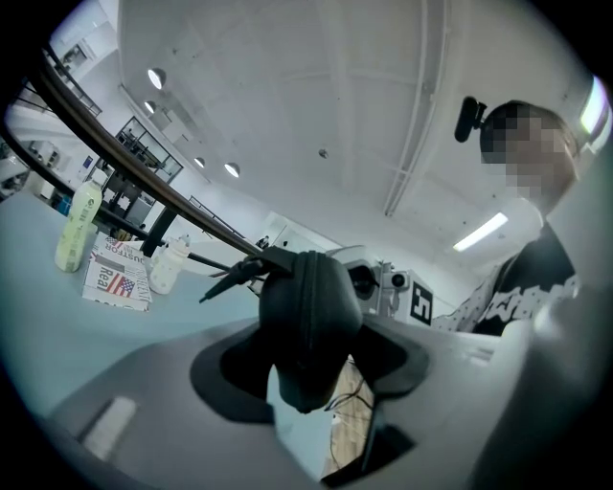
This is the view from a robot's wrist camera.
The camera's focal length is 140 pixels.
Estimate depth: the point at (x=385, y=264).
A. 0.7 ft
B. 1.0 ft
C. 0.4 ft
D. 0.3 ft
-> A. 0.7 ft
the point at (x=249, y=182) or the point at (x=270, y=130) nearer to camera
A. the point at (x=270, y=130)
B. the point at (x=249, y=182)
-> A. the point at (x=270, y=130)
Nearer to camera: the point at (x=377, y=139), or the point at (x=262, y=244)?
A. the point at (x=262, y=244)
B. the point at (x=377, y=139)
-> B. the point at (x=377, y=139)
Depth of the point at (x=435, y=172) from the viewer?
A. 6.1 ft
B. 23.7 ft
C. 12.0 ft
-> A. 6.1 ft
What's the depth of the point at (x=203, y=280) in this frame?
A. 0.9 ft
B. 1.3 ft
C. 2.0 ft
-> C. 2.0 ft
